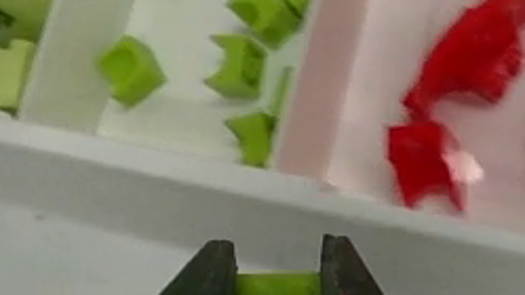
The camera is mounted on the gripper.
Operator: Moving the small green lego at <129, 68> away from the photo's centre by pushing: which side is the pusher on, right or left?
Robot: Right
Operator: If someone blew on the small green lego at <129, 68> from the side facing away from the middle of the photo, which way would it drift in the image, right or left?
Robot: Right
